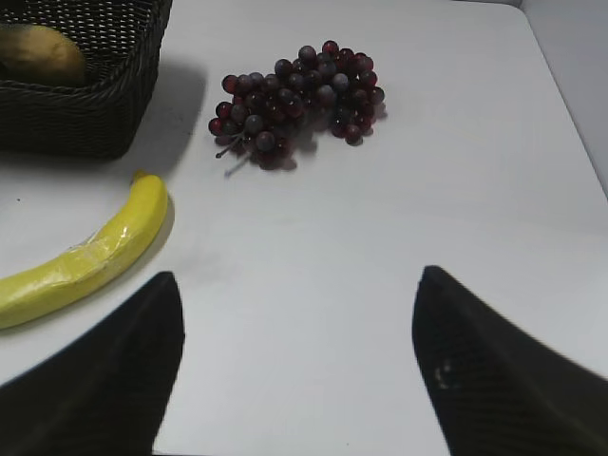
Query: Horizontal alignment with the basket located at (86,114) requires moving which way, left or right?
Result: Left.
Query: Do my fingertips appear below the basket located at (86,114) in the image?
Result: Yes.
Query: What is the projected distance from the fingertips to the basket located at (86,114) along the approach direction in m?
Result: 0.295 metres.
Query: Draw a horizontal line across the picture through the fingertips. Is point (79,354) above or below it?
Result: Below.
